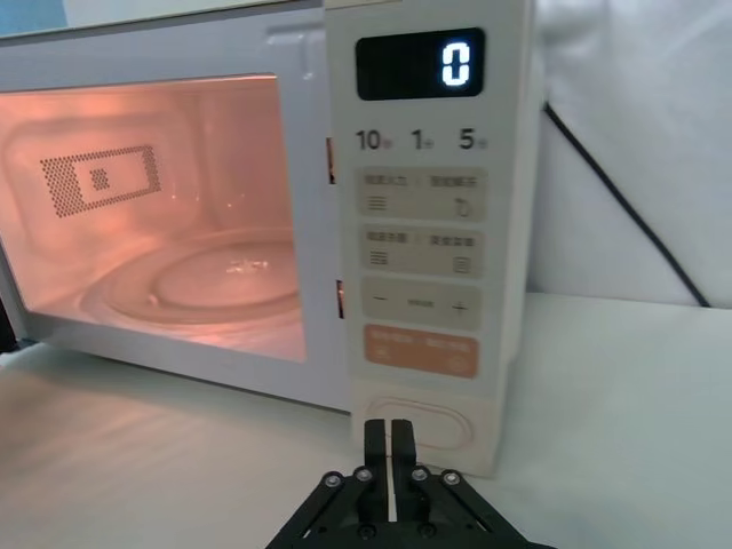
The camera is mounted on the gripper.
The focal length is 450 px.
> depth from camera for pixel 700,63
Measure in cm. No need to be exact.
37 cm
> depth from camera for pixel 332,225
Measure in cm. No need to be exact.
22 cm
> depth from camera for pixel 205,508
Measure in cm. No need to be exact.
25 cm
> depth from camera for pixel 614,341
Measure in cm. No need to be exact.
39 cm
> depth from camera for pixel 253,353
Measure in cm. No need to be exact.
31 cm
